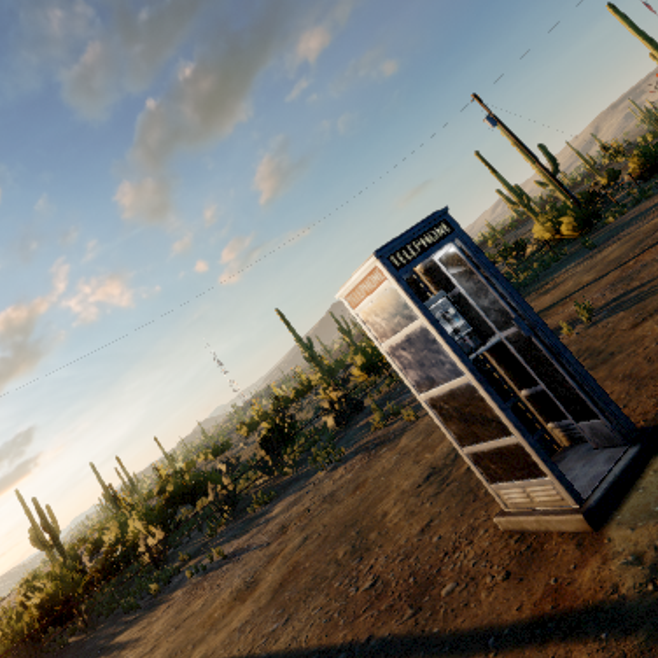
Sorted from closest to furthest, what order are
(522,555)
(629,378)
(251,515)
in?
(522,555)
(629,378)
(251,515)

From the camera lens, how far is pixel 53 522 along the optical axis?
4684 cm

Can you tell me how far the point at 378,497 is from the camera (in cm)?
992

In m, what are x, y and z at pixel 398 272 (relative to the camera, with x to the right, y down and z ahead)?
(0.59, -0.54, 5.10)

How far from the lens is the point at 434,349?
524 cm

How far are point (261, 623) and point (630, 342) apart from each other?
6258 millimetres

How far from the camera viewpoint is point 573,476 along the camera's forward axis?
550 centimetres

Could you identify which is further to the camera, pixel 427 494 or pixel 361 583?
pixel 427 494

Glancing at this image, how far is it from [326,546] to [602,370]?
4.71m

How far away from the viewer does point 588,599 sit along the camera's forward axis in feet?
13.8

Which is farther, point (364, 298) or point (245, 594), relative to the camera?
point (245, 594)

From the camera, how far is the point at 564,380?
17.9ft

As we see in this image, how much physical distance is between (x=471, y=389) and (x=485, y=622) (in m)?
1.71

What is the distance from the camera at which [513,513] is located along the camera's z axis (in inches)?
224

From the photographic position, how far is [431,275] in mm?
6224

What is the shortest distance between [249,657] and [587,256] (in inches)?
675

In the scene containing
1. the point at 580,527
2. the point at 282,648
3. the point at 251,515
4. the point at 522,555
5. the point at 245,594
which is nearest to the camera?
the point at 580,527

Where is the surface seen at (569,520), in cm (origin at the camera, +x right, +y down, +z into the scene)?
(184, 144, 500)

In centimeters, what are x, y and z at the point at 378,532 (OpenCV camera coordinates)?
(60, 267, 826)

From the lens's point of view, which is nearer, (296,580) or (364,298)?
(364,298)

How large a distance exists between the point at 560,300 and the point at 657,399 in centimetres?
977

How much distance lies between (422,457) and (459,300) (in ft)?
16.0

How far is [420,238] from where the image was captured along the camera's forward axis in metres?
5.31
